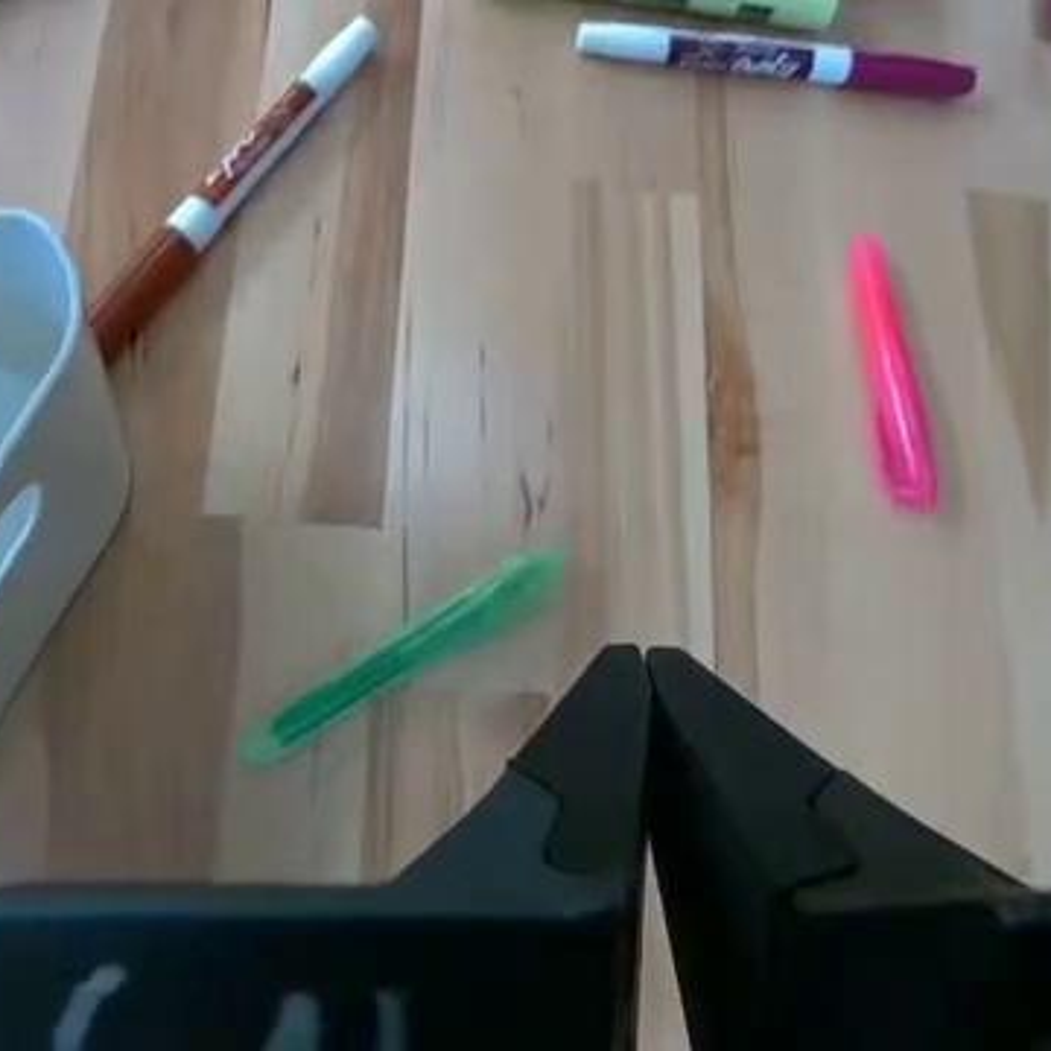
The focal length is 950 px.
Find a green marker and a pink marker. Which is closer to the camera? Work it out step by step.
Green marker: at (404, 661), depth ≈ 22.9 cm
Pink marker: at (891, 372), depth ≈ 27.9 cm
Compare the depths: 22.9 < 27.9
Closer: green marker
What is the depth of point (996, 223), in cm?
31.2
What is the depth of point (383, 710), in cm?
22.8
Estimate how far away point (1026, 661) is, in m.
0.267
